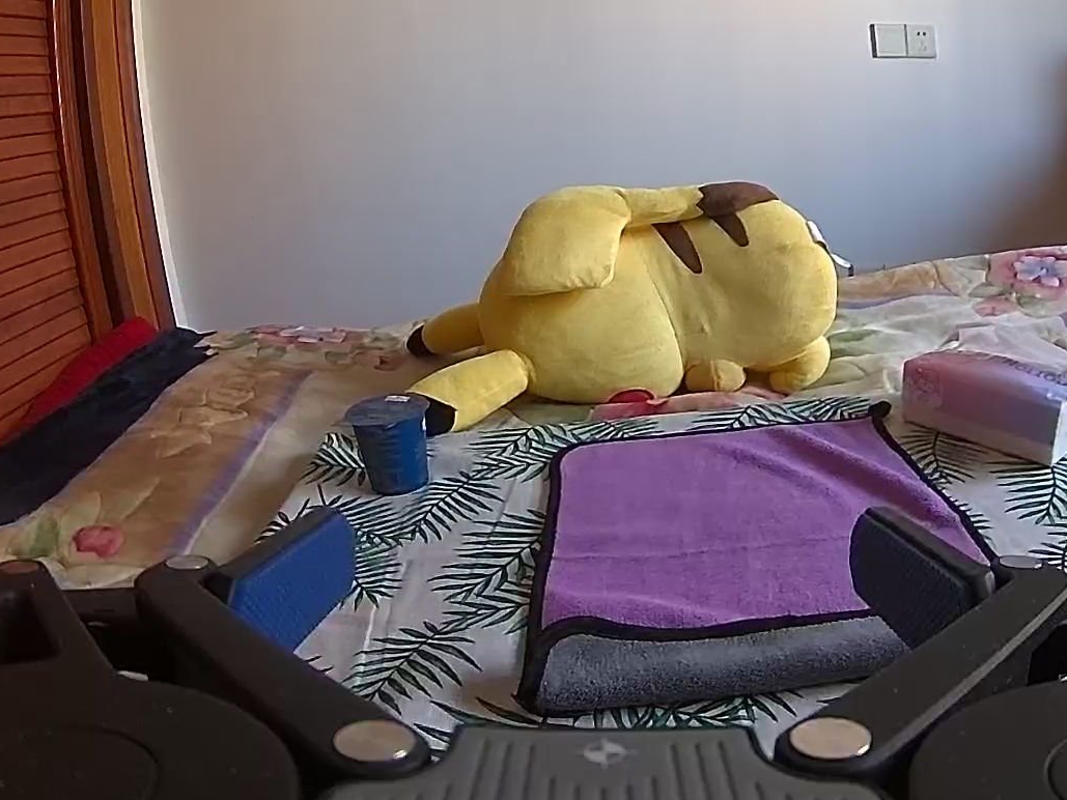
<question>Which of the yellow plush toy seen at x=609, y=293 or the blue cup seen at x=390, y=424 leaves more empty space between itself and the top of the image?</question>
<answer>the blue cup</answer>
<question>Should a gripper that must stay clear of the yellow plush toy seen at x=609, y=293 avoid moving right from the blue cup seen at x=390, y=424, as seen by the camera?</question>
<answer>yes</answer>
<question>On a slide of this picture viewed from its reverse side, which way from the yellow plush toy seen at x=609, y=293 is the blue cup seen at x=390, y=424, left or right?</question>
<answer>right</answer>
